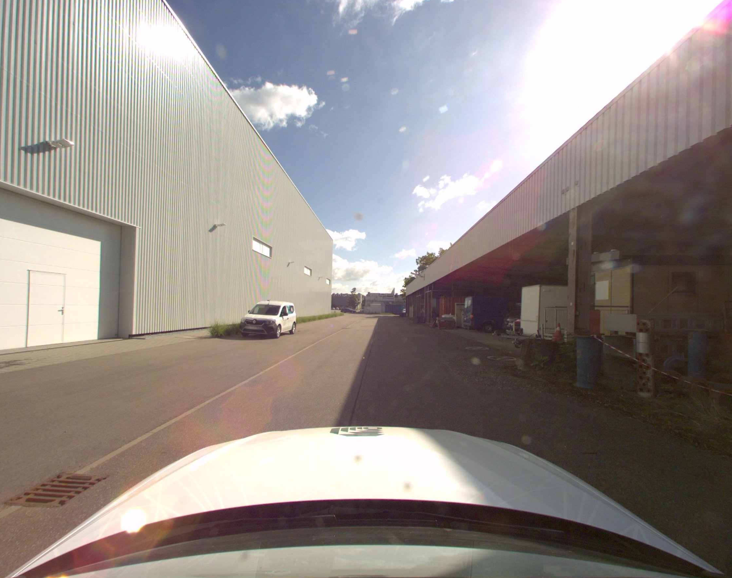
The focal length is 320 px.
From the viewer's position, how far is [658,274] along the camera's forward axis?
8744mm

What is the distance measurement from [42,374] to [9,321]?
13.6 ft

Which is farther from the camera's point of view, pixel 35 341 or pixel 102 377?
pixel 35 341

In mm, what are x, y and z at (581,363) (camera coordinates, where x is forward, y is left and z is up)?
(6215, -4076, -1408)

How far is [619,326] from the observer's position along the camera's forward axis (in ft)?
22.2

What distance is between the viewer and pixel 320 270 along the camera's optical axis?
49.7 meters

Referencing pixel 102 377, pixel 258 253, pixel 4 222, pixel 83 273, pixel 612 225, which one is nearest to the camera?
pixel 102 377

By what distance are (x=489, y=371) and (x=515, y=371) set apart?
1.80 feet

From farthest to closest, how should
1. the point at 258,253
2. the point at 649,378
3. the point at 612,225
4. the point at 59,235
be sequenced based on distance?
the point at 258,253 > the point at 612,225 > the point at 59,235 > the point at 649,378

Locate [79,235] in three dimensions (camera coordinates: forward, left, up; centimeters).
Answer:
(1060, 988, 180)

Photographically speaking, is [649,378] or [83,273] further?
[83,273]

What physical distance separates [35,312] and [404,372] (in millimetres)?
11085

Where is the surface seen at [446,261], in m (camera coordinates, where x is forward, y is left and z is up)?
(22.90, -5.61, 1.86)

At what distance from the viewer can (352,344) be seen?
44.0 ft

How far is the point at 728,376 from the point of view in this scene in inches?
207

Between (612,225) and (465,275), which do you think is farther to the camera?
(465,275)

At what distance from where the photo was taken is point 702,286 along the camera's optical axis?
8658mm

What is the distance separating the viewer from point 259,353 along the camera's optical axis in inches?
417

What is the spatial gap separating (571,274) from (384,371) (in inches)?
199

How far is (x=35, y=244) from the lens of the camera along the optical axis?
9.21 metres

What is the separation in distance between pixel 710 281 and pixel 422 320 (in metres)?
25.5

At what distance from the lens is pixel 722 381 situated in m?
5.08

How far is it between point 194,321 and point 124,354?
7589 mm
